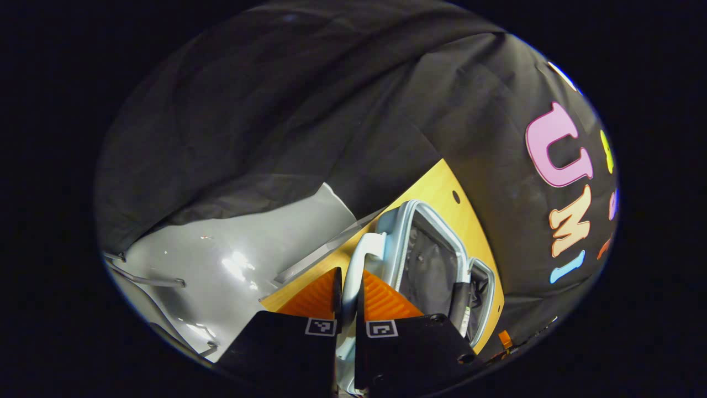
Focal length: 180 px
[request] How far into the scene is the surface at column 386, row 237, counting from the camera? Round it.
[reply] 20 centimetres
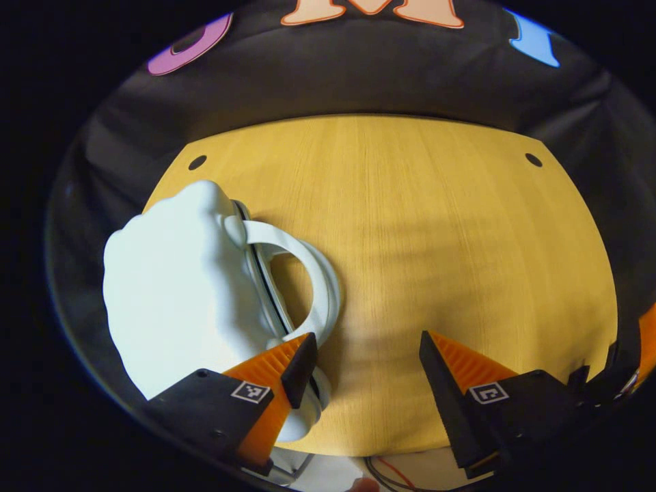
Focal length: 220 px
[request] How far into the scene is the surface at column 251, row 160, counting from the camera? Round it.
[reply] 45 centimetres
